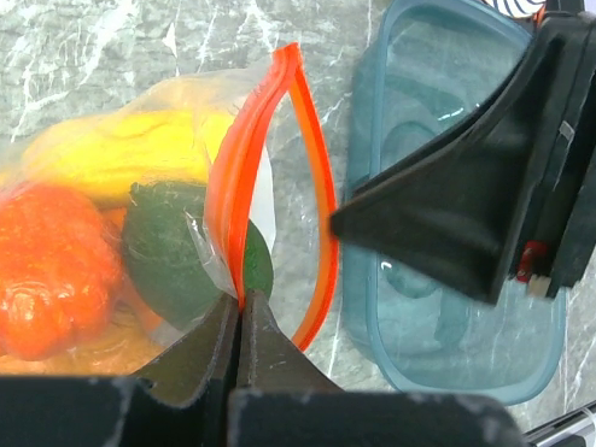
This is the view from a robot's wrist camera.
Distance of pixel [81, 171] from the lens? Pixel [81, 171] sits 21.8 centimeters from the camera.
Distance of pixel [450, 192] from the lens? Pixel [450, 192] sits 18.9 centimeters from the camera.
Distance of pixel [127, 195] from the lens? Pixel [127, 195] sits 21.8 centimeters from the camera.
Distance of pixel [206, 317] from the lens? Pixel [206, 317] sits 11.3 centimeters from the camera.
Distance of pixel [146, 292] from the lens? Pixel [146, 292] sits 20.6 centimeters from the camera.
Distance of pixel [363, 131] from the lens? Pixel [363, 131] sits 45.0 centimeters from the camera.
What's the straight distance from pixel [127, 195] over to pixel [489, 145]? Going straight from pixel [127, 195] to pixel [489, 145] covers 15.6 centimeters.
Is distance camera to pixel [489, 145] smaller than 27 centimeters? Yes.
